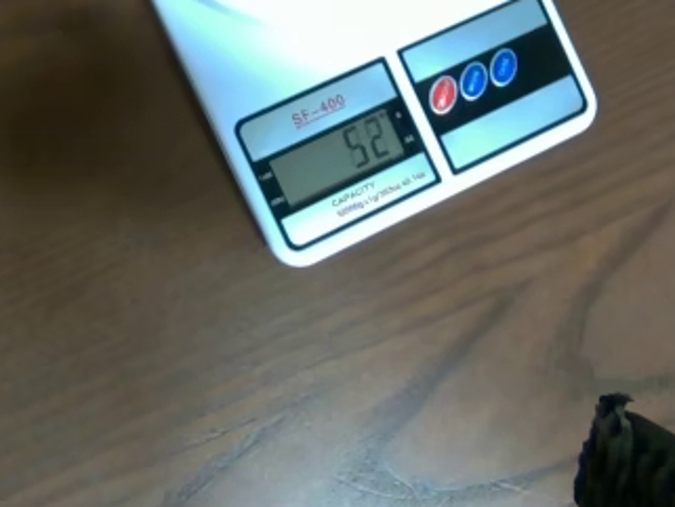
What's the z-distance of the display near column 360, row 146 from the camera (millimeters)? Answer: 271
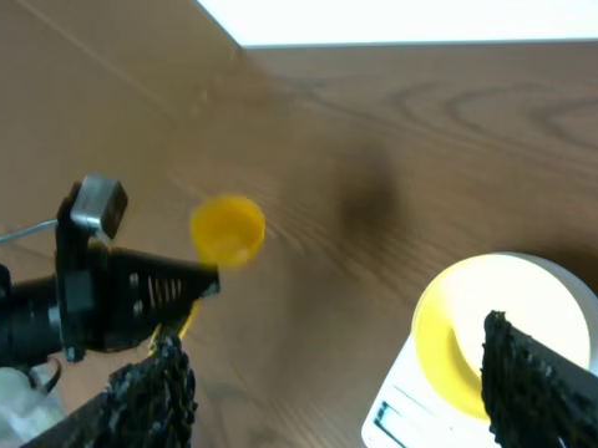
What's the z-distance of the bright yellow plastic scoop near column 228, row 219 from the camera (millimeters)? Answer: 368
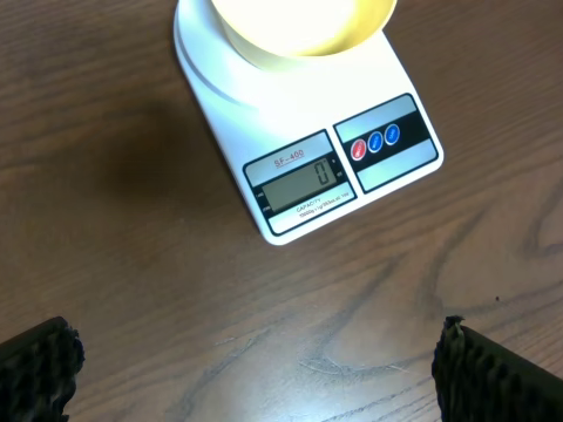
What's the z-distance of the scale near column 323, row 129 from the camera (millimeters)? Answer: 275
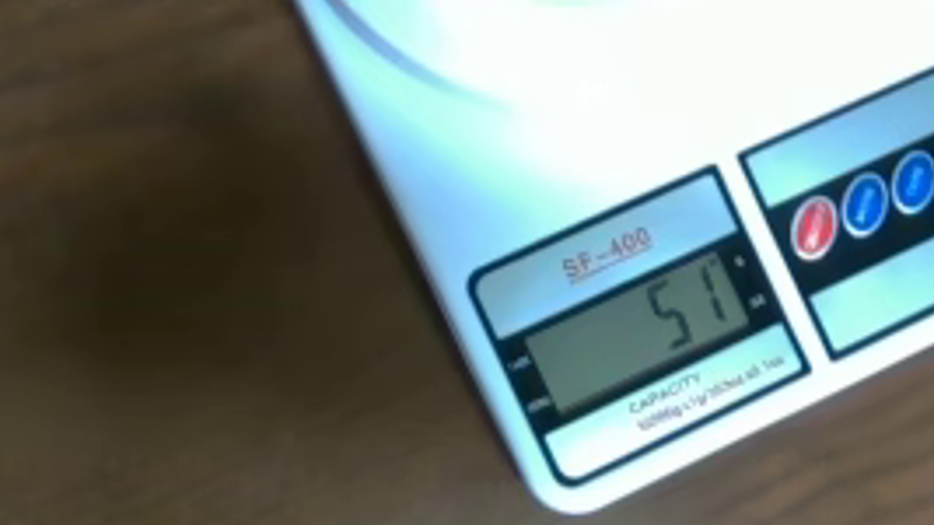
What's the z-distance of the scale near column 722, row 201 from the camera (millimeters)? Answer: 274
